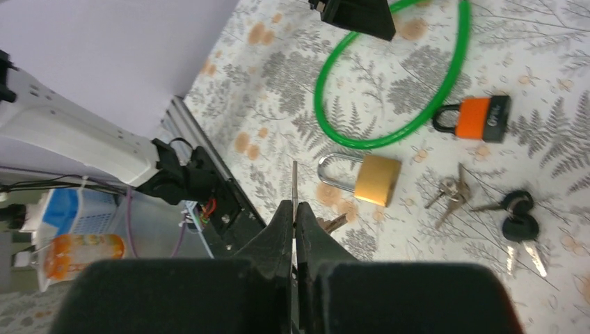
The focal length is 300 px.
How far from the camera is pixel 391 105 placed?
384 millimetres

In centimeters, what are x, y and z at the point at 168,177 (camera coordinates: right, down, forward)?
(-20.3, 1.1, 46.8)

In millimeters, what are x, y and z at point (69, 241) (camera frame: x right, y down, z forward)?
(-524, 162, 682)

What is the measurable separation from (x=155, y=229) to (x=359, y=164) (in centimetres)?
52.8

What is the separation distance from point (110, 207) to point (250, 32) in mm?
612

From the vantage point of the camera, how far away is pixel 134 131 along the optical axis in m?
0.757

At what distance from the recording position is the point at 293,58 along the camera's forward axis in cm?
51.1

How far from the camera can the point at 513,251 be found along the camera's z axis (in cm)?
28.0

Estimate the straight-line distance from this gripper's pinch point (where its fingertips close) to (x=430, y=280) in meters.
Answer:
0.117

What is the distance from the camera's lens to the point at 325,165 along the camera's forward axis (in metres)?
0.431

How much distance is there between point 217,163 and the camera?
1.928 feet

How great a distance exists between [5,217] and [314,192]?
127.1 centimetres

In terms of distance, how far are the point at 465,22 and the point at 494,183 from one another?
183mm

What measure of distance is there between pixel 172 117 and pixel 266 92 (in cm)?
31.9

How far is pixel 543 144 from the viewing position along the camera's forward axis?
281 millimetres

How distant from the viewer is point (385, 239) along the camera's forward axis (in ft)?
1.177

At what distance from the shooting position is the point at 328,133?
0.426 meters

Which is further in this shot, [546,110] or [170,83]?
[170,83]

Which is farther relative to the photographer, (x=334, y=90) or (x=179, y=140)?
(x=179, y=140)

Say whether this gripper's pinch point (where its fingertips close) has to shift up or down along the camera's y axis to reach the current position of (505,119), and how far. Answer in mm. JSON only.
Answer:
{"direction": "up", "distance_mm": 67}

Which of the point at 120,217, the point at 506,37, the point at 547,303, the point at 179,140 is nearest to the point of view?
the point at 547,303

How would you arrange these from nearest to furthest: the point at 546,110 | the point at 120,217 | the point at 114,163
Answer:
the point at 546,110
the point at 114,163
the point at 120,217

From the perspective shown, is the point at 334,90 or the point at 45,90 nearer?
the point at 45,90

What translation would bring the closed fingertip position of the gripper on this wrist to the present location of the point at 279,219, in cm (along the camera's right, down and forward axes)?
(-0.6, 0.0, -3.5)

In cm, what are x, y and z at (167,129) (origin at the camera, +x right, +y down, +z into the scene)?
(-32.6, -10.4, 75.0)

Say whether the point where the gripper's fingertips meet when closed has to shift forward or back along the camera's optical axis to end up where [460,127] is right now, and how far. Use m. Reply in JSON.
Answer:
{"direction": "forward", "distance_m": 0.161}

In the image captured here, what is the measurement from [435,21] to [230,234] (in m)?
0.442
